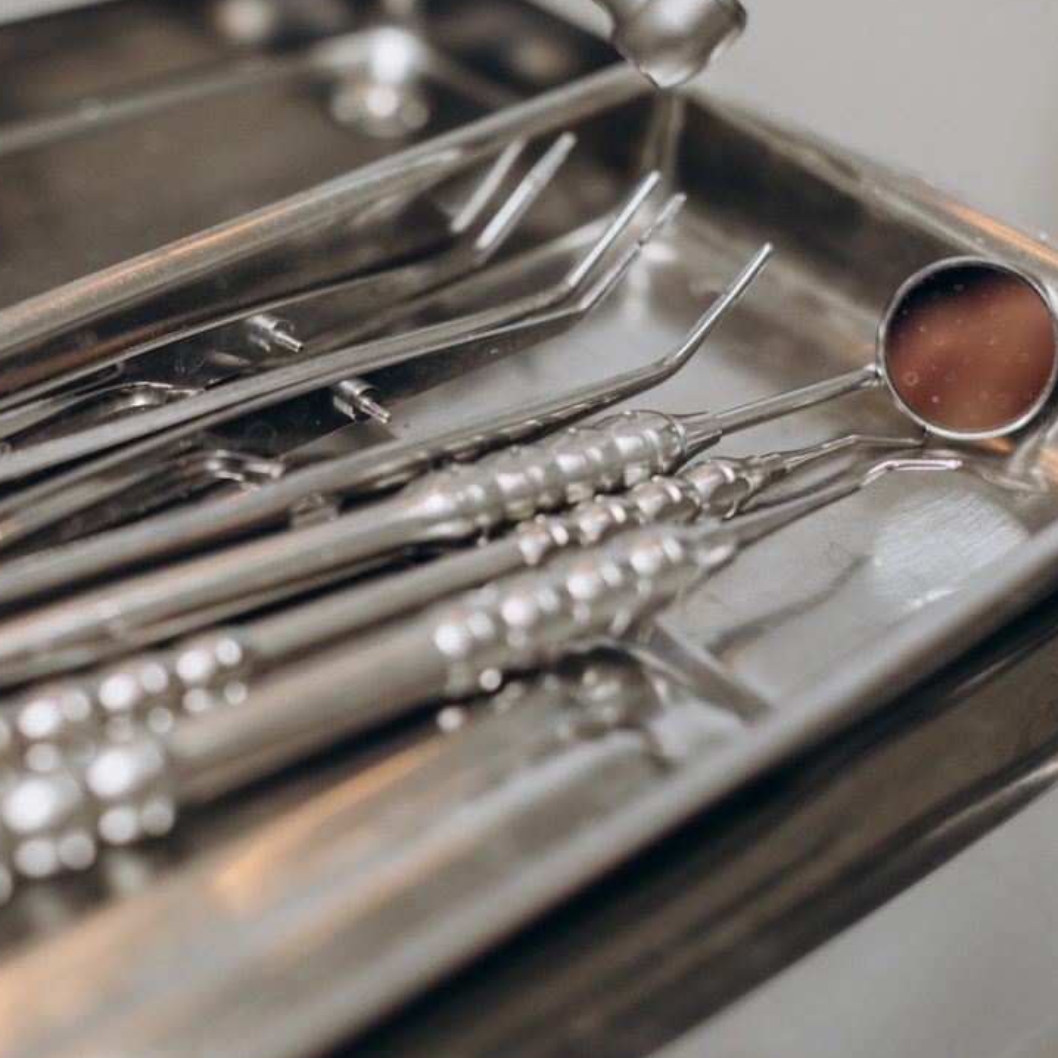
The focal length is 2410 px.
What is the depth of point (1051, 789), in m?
0.261
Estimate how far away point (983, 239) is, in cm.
31.0
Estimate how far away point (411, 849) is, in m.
0.244
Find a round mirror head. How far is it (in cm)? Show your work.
Position in the image: (970, 348)
Opposite edges: (890, 307), (1049, 392)
Apparent size = sqrt((1049 - 890)^2 + (392 - 307)^2) = 180 px
True size: about 2.3 cm
Depth = focal length * true size / apparent size = 2410 * 2.3 / 180 = 30.8 cm
